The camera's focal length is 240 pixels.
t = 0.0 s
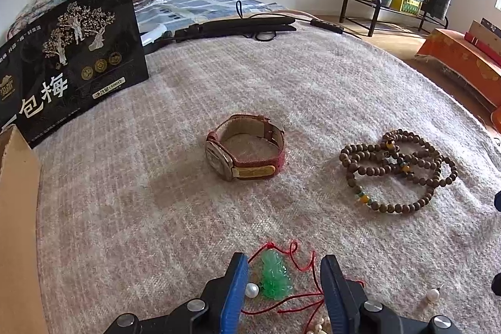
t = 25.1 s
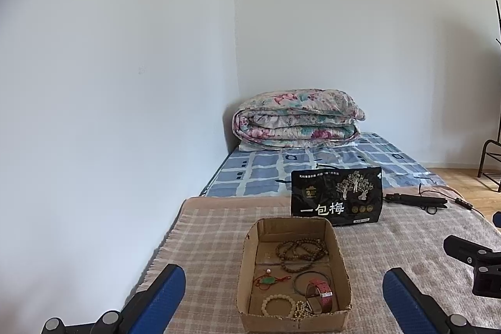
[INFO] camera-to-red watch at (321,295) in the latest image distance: 339 mm.
